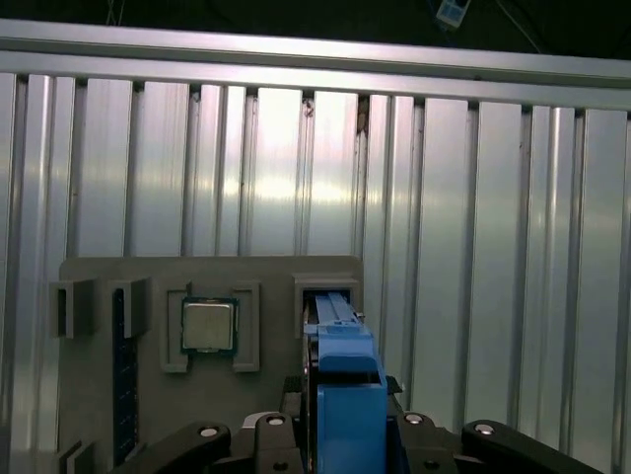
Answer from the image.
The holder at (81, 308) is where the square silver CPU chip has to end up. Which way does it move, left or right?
left
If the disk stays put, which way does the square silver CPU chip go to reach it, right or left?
right
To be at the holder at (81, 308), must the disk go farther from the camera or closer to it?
farther
